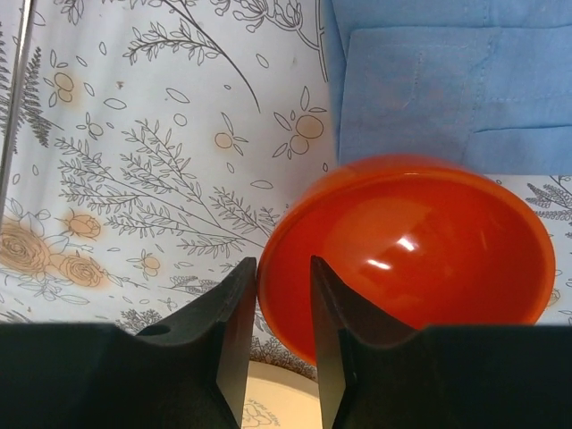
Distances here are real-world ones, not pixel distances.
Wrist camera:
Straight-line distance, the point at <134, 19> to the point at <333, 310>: 143 mm.
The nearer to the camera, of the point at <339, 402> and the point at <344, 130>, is the point at <339, 402>.
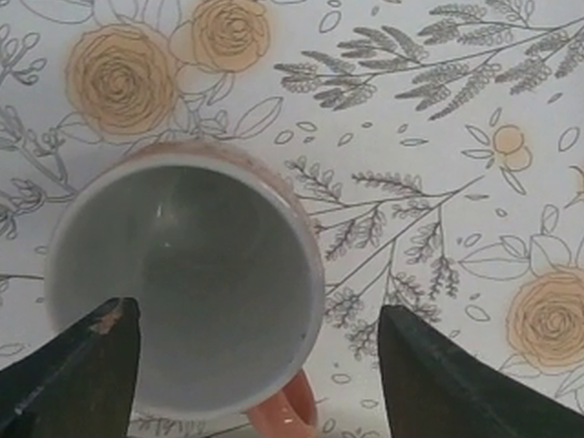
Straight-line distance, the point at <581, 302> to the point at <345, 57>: 126 mm.
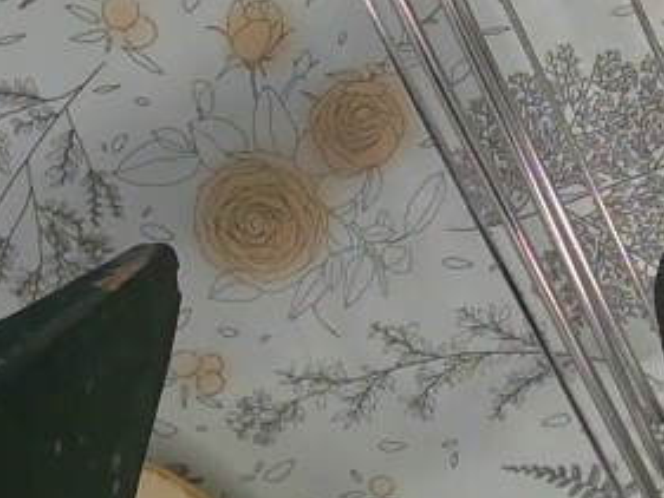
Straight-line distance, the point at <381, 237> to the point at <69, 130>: 96 mm.
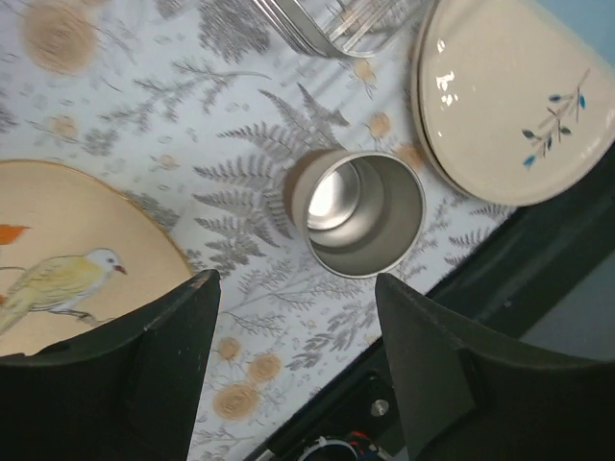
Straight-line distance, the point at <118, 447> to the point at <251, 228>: 225 mm.
